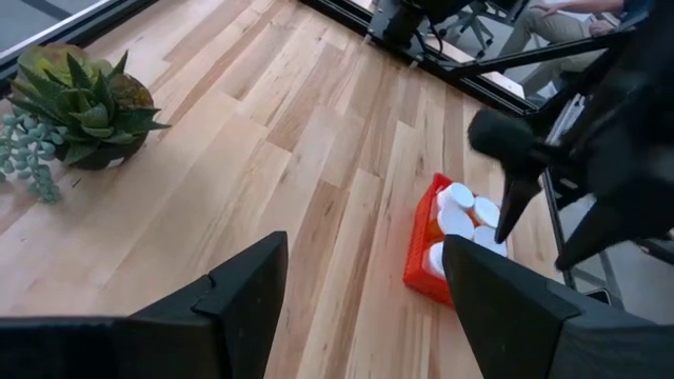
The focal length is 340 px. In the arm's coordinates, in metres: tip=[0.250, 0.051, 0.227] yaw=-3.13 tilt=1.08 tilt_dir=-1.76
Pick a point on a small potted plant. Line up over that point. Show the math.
Small potted plant: at (57, 84)
Going straight down, the gripper lands: below the picture
Error right in the picture ≈ -0.184 m
Error up in the picture ≈ 0.157 m
Picture right, in the arm's axes = (cos(yaw), sin(yaw)) = (cos(-3.13), sin(-3.13)) = (-1.000, -0.012)
Picture up, in the arm's axes = (-sin(yaw), cos(yaw)) = (0.012, -1.000)
Move = error right × picture right + error up × picture up = -0.184 × (-1.000, -0.012) + 0.157 × (0.012, -1.000) = (0.186, -0.155) m
Goal = tip + move = (0.250, 0.051) + (0.186, -0.155) = (0.436, -0.104) m
Distance to move = √(0.186² + (-0.155)²) = 0.242 m
Lined up before moving (within 0.02 m)? 0.242 ≥ 0.02, so no
